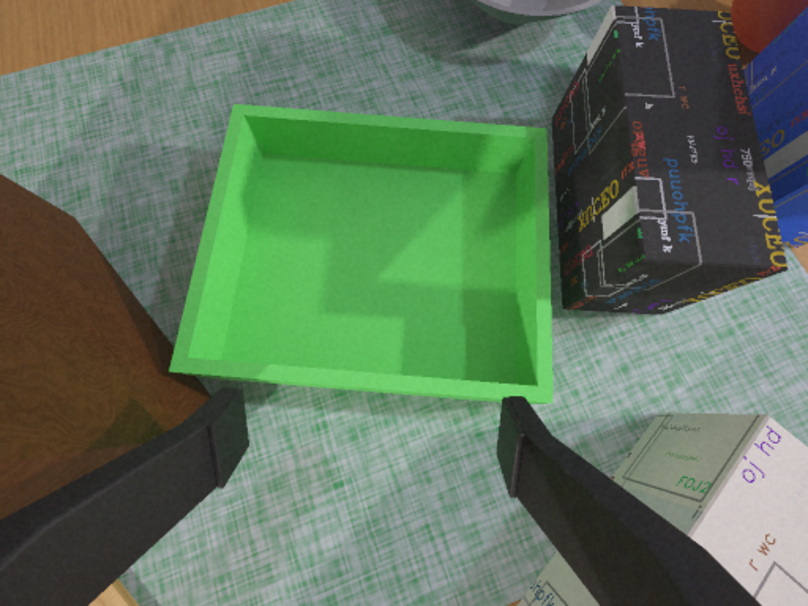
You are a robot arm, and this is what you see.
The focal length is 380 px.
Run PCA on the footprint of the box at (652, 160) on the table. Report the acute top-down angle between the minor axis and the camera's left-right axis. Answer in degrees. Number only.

0

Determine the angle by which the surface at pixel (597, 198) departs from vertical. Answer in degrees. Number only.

0

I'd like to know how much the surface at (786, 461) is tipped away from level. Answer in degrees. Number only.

0

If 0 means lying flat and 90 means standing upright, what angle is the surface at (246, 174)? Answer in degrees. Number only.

90

